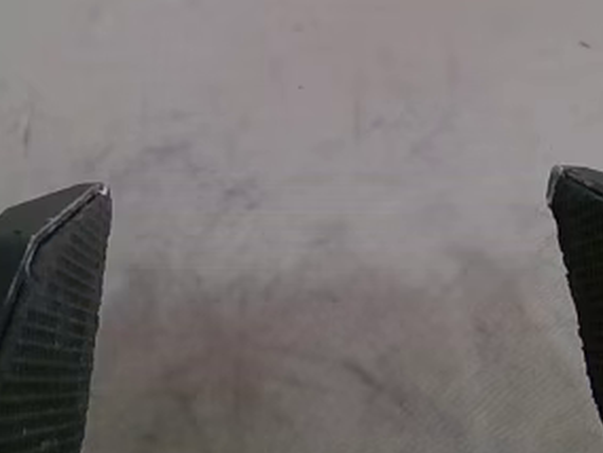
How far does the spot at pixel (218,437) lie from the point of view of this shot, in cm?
approx. 13.7 cm

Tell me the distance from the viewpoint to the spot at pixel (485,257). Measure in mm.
approx. 155 mm

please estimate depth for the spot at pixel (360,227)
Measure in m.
approx. 0.162 m

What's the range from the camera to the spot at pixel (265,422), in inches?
approx. 5.4 in

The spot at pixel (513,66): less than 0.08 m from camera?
no

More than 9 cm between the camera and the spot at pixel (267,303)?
yes

